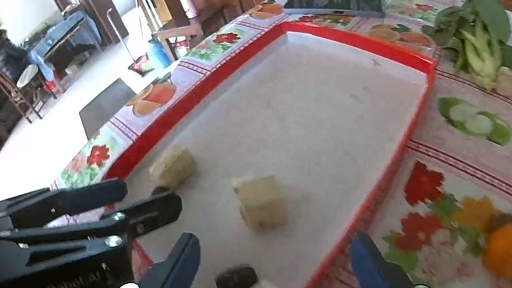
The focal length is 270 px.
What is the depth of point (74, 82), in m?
2.529
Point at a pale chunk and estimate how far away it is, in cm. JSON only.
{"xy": [172, 169], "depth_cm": 21.0}
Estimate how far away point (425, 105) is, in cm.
22.2
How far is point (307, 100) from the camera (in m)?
0.253
